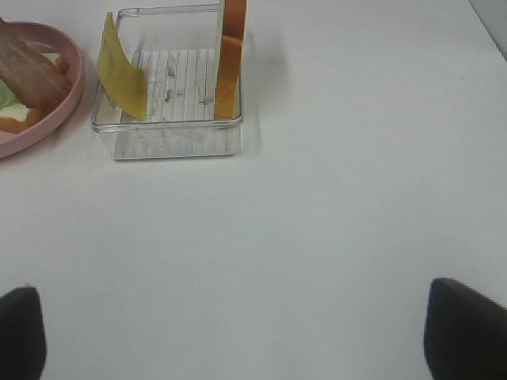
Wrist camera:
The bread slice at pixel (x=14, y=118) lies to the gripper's left.
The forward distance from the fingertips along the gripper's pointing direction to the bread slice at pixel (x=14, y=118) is 37.2 cm.
